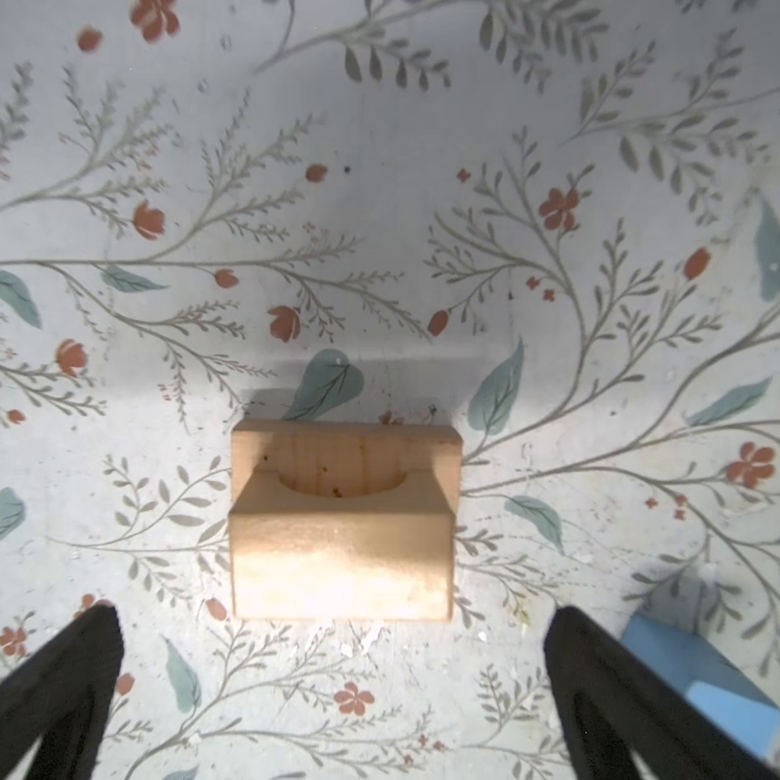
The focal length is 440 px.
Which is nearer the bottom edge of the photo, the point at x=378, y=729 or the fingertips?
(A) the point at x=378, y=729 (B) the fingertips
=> A
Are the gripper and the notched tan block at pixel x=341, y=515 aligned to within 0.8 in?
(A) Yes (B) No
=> A
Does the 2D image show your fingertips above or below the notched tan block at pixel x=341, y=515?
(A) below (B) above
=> A
